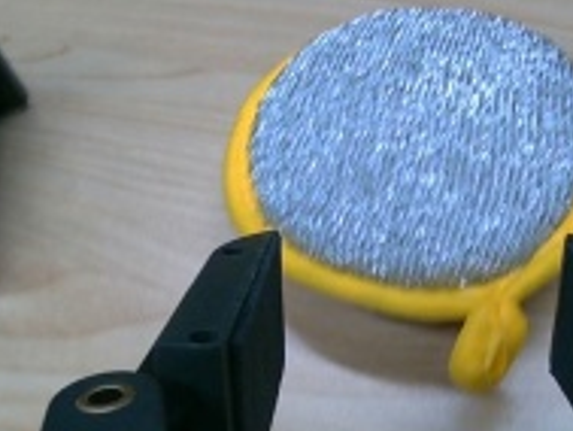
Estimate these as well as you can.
Query: How far off is the spot at pixel (559, 7) from whoever took this picture?
a. 15.3 inches
b. 9.9 inches
Result: b.
Query: Please tell me the depth of the round yellow scrubber located at (422, 174) as seen from the camera.
a. 3.9 inches
b. 7.0 inches
Result: b.
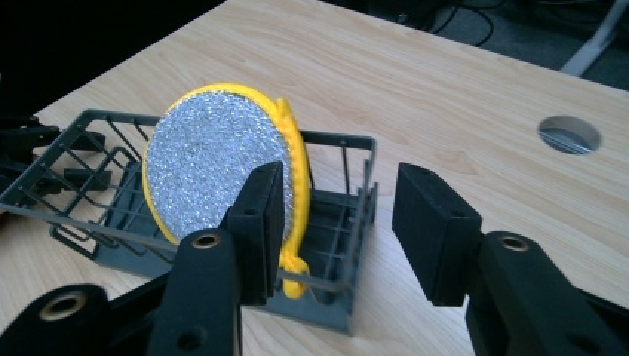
Query: How far off is the spot at pixel (218, 120) from whoever took this picture?
a. 7.4 inches
b. 4.5 inches
c. 2.7 inches
Result: a.
Query: Please tell me the depth of the scrubber located at (218, 168) as seen from the camera.
a. 7.6 inches
b. 11.2 inches
c. 16.4 inches
d. 24.1 inches
Result: a.
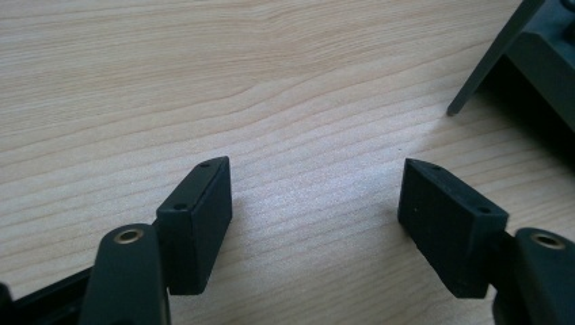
Query: How far off is the rack located at (536, 46) from whoever took this picture?
a. 3.7 inches
b. 8.6 inches
c. 5.6 inches
d. 13.2 inches
Result: a.
Query: Please tell me the depth of the spot at pixel (360, 264) as seen from the camera.
a. 7.0 inches
b. 3.9 inches
Result: b.
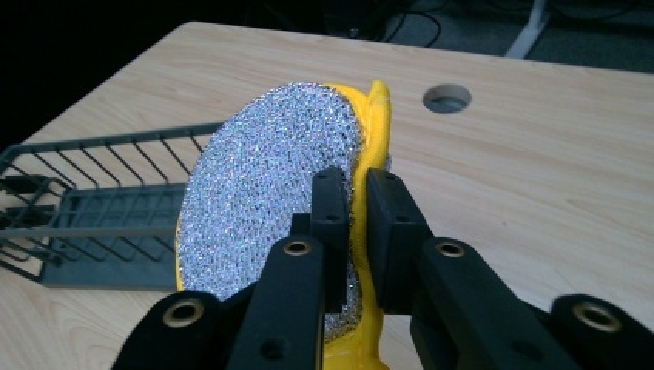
Query: How far off is the basket located at (84, 208) from whoever took this picture?
a. 13.1 inches
b. 21.6 inches
Result: a.
Query: Please tell me the depth of the scrubber located at (270, 185) as seen from the camera.
a. 2.8 inches
b. 5.0 inches
c. 1.6 inches
d. 0.9 inches
Result: b.
